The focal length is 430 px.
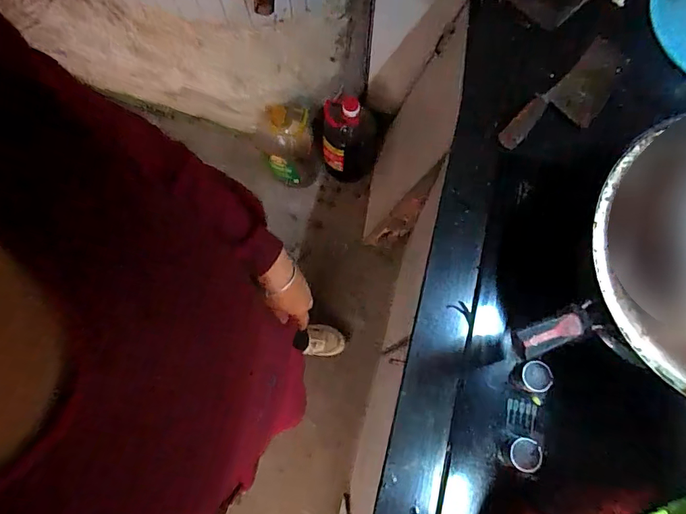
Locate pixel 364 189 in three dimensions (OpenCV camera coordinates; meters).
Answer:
(0.069, -0.219, 1.398)

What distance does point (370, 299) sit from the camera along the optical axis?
4.698 ft

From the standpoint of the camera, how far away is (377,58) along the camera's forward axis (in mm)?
1156

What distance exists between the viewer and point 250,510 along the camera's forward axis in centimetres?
123.7

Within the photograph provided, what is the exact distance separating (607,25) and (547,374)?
0.581 metres

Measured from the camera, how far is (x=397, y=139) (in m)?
1.284

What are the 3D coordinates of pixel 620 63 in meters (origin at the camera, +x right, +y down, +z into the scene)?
(0.438, -0.306, 0.683)

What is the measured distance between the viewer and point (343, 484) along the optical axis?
4.084 ft

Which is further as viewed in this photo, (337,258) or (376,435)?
(337,258)

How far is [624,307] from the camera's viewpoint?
427 mm

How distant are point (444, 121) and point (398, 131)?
0.479 ft

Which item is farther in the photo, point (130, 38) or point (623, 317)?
point (130, 38)

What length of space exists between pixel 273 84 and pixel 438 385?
0.886 m

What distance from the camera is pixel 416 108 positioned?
1.193m

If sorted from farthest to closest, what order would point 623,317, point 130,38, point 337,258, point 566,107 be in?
1. point 337,258
2. point 130,38
3. point 566,107
4. point 623,317

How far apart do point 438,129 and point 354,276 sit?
0.537m

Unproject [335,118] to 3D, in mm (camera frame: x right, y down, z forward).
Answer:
(-22, -396, 1234)

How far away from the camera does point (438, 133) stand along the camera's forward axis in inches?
47.57

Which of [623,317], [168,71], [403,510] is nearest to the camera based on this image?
[623,317]

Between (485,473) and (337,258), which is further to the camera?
(337,258)

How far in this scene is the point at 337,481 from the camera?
1251mm

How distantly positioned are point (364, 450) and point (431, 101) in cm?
101.7

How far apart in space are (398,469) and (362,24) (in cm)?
101.9
